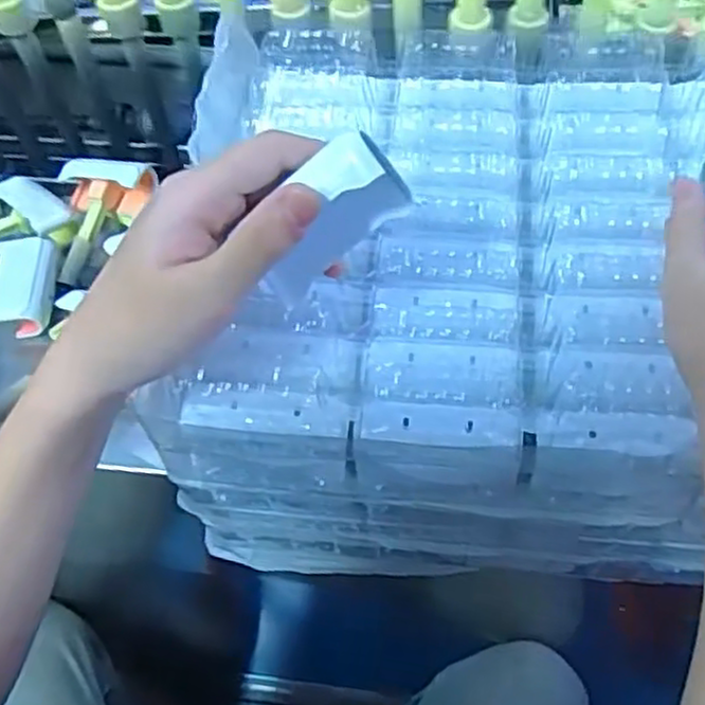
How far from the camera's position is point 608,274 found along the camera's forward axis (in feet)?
1.201

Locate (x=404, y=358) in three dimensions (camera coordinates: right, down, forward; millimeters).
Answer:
(25, 3, 360)

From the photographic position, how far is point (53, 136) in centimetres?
63.8

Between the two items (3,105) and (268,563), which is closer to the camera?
(268,563)

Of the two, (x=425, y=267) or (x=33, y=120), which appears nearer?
(x=425, y=267)

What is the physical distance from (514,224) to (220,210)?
0.538 feet

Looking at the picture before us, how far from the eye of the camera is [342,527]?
1.411 feet

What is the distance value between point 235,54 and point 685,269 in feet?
0.977

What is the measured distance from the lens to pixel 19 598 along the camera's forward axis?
0.372 metres

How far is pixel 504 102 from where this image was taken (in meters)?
0.451

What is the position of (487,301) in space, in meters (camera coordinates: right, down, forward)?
(0.066, -0.025, 0.373)

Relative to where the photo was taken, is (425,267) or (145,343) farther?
(425,267)

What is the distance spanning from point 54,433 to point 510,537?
0.233m

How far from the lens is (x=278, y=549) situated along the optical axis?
0.460m

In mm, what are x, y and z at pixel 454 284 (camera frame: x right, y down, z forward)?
(51, -34, 378)

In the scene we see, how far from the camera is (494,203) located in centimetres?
40.4

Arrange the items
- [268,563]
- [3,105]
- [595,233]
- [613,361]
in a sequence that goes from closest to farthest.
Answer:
[613,361] < [595,233] < [268,563] < [3,105]

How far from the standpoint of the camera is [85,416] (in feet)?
1.074

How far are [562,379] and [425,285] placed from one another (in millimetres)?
83

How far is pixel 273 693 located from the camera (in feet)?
3.779

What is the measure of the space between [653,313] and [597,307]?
0.026 metres

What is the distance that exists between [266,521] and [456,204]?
0.669ft

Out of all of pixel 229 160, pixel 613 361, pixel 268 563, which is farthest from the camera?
pixel 268 563
